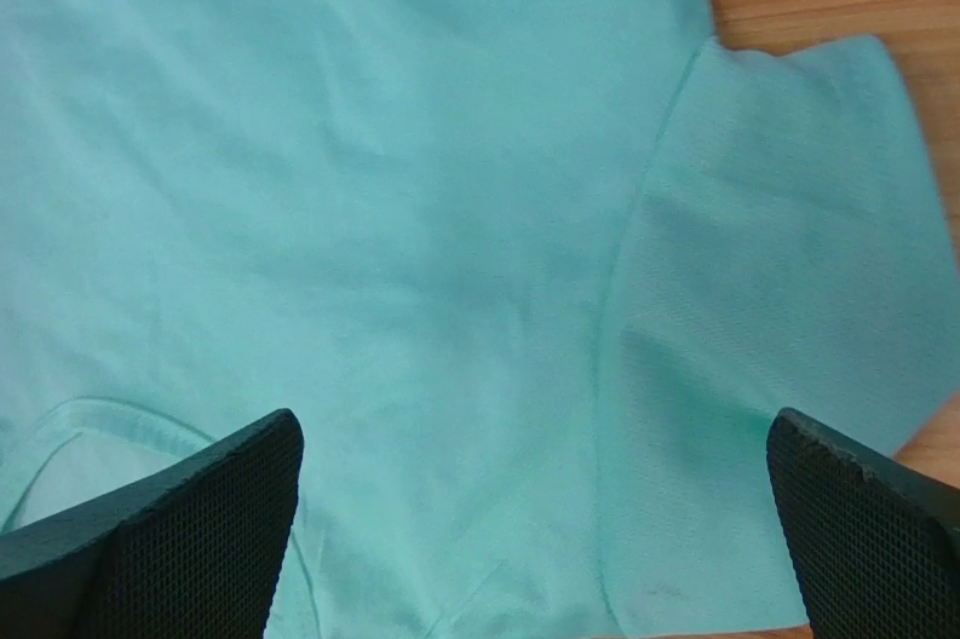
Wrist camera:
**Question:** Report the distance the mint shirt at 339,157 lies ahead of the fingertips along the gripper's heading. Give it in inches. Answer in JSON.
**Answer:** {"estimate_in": 5.3}

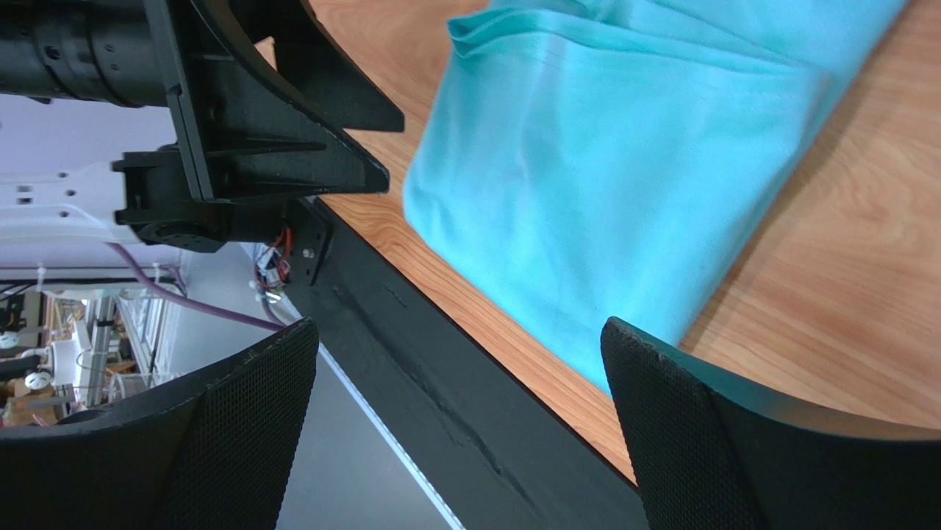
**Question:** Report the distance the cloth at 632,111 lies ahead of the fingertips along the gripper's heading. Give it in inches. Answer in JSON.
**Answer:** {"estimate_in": 5.6}

